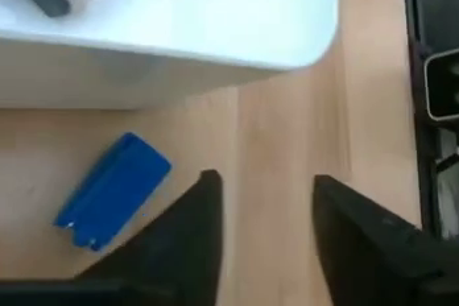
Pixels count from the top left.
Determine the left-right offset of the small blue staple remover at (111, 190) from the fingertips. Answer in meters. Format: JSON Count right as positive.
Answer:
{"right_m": -0.055}
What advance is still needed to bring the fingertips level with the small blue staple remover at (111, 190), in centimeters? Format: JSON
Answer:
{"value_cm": 4.4}
